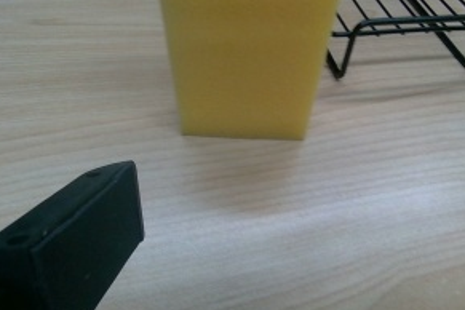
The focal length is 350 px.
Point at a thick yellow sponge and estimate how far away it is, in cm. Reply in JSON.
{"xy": [250, 10], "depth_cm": 13.2}
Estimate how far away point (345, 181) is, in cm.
18.6
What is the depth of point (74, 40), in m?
0.23
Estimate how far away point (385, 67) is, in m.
0.25
